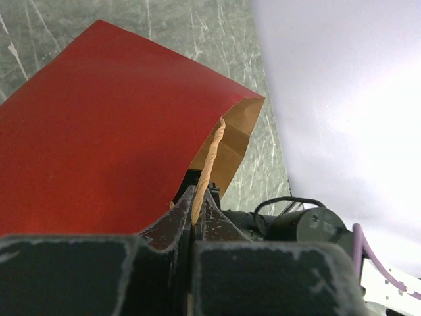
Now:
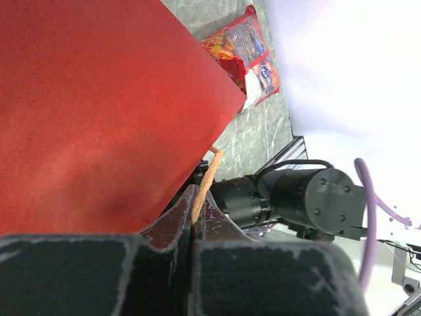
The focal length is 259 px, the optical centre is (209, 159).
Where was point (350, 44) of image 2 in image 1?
[341, 124]
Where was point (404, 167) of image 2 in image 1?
[396, 235]
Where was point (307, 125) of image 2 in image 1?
[305, 188]
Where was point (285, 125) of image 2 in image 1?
[285, 189]
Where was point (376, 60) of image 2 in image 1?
[365, 140]
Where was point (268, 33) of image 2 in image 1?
[270, 110]
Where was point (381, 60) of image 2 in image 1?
[369, 141]
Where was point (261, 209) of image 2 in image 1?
hidden
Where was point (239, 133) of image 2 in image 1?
[243, 201]
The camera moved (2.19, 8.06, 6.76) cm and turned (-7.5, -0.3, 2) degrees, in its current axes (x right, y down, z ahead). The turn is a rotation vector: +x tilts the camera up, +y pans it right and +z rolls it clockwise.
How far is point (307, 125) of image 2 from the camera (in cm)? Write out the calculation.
In image 1: (305, 188)
Lens distortion: small
Without the rotation = (305, 188) rotated by (7.5, 0.3, -2) degrees = (306, 151)
Parallax in y = 151 - 125 = 26 px
Pixels from centre = 151 - 159 = -8 px
Depth = (focal length * move down - pixels from centre * move ahead) / parallax = (259 * 8.06 - (-8) * 6.76) / 26 = (2087.54 - (-54.08)) / 26 = 2141.62 / 26 = 82.4 cm
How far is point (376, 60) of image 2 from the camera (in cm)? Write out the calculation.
In image 1: (365, 140)
Lens distortion: small
Without the rotation = (365, 140) rotated by (7.5, 0.3, -2) degrees = (369, 100)
Parallax in y = 100 - 60 = 40 px
Pixels from centre = 100 - 159 = -59 px
Depth = (focal length * move down - pixels from centre * move ahead) / parallax = (259 * 8.06 - (-59) * 6.76) / 40 = (2087.54 - (-398.84)) / 40 = 2486.38 / 40 = 62.2 cm
